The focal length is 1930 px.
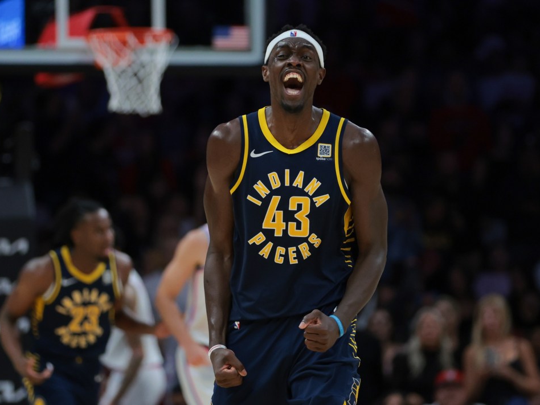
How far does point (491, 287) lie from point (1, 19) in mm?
6875

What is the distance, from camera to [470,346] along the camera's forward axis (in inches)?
635

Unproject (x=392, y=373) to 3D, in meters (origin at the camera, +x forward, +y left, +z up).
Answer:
(16.19, -1.03, -1.44)

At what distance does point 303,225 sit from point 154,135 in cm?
1596

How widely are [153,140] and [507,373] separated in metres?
7.81

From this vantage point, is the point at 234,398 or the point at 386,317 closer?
the point at 234,398

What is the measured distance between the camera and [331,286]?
7232 millimetres

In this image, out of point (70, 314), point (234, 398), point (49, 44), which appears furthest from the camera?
point (49, 44)

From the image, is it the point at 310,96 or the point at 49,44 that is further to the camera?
the point at 49,44

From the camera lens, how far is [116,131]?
897 inches

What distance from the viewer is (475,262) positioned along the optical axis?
1991cm

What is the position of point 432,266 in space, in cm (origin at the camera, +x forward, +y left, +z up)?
(2006, -169, -66)

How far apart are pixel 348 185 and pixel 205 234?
3975 mm

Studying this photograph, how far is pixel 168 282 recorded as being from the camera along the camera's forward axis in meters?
11.6

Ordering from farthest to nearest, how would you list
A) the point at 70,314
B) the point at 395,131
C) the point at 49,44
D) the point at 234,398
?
1. the point at 395,131
2. the point at 49,44
3. the point at 70,314
4. the point at 234,398

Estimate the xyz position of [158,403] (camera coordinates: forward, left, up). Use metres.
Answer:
(16.51, 0.95, -1.71)

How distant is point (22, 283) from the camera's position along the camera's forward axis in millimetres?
11751

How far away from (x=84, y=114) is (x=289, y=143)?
611 inches

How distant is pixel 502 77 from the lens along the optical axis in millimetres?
22843

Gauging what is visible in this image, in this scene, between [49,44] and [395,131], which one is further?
[395,131]

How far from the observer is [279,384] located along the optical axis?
7.09 m

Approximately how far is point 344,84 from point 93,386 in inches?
461

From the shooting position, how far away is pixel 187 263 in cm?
1142
